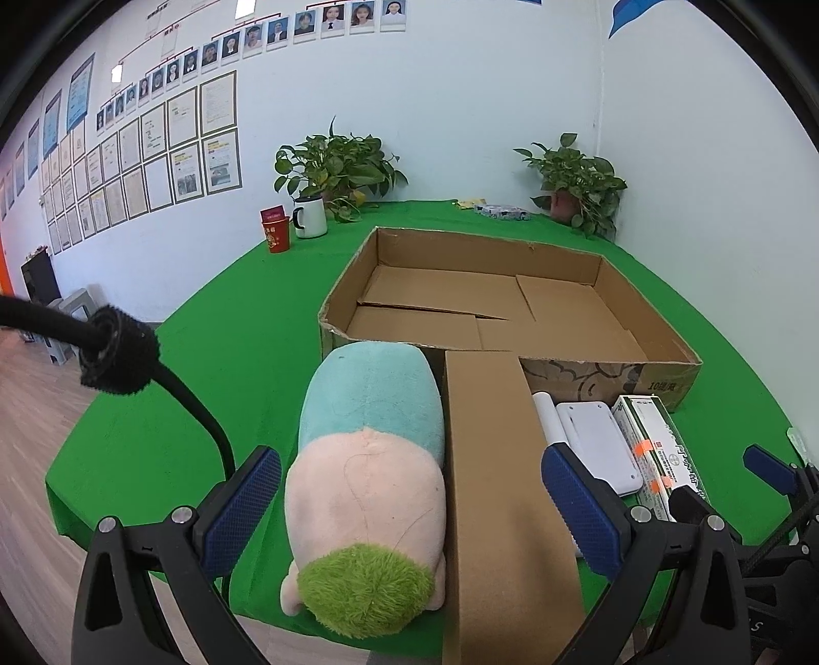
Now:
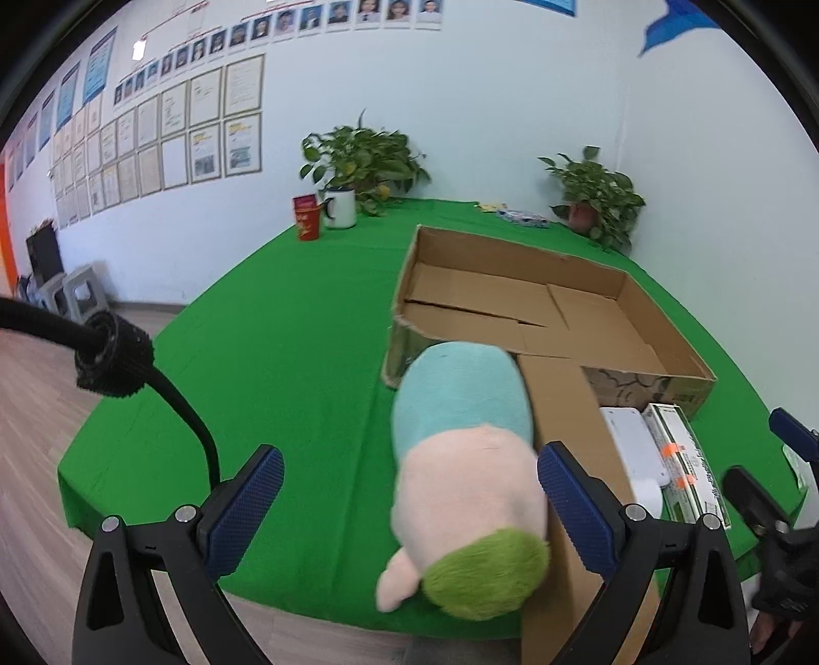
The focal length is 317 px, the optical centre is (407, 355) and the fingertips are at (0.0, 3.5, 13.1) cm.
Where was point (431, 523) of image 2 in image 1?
[299, 528]
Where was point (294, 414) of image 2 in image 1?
[236, 422]
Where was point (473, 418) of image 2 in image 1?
[355, 421]
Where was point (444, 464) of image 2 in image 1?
[317, 470]
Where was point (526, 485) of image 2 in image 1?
[405, 496]
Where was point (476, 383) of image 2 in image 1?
[366, 384]
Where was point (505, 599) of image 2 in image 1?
[360, 621]
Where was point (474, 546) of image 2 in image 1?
[330, 558]
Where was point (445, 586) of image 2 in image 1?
[306, 596]
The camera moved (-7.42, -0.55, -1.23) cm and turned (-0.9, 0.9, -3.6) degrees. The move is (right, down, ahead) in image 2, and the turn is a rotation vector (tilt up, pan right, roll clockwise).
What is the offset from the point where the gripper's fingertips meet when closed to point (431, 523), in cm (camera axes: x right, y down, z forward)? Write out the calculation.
Match in image 1: (299, 528)
Lens distortion: too large to triangulate
Estimated depth ≈ 14.8 cm
Right of the camera ≈ 1.3 cm
Down from the camera ≈ 8.7 cm
From the fingertips = (right, down, depth) − fingertips = (1.3, 8.7, 14.8) − (0.0, 3.5, 13.1) = (1.3, 5.2, 1.7) cm
Would the fingertips close on that exact spot? no
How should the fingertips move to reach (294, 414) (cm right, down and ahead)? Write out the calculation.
Match in image 1: (236, 422)
Lens distortion: too large to triangulate
Estimated depth ≈ 30.2 cm
Right of the camera ≈ -11.4 cm
Down from the camera ≈ 6.0 cm
From the fingertips = (right, down, depth) − fingertips = (-11.4, 6.0, 30.2) − (0.0, 3.5, 13.1) = (-11.4, 2.5, 17.1) cm
Would the fingertips close on that exact spot? no
